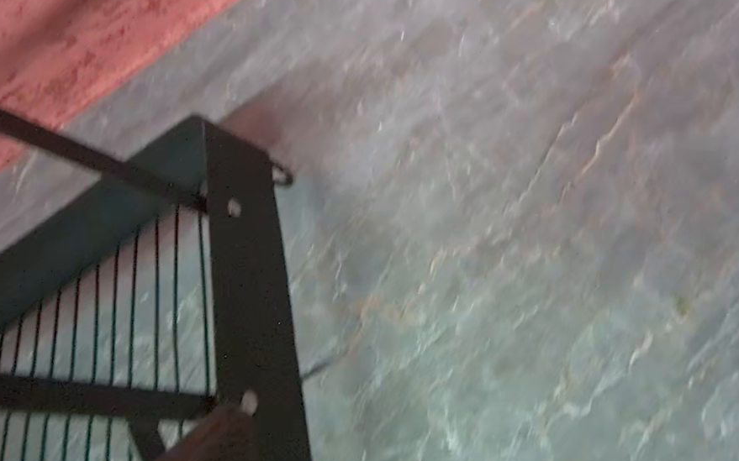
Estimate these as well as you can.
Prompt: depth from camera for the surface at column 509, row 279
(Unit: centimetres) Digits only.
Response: 27.7

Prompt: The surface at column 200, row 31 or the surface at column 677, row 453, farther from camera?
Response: surface at column 200, row 31

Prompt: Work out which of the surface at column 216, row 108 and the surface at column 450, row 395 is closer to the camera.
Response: surface at column 450, row 395

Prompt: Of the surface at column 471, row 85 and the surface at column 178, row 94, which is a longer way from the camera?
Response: surface at column 178, row 94

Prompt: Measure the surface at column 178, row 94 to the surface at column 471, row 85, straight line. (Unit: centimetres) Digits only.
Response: 27.7

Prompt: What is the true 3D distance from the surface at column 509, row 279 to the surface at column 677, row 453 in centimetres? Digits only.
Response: 10.0

